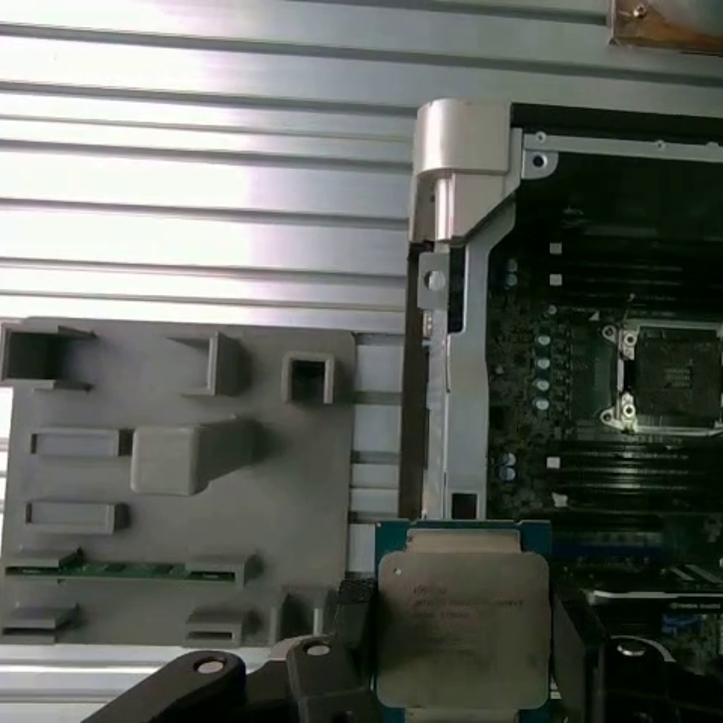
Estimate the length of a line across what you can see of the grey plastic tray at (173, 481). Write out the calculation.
Actual span ≈ 21.8 cm
Edge pixels: (7, 480), (349, 488)
Apparent span = √((349 − 7)² + (488 − 480)²) = 342 px
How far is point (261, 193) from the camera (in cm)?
40.6
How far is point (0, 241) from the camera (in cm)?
39.4
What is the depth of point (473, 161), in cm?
24.0
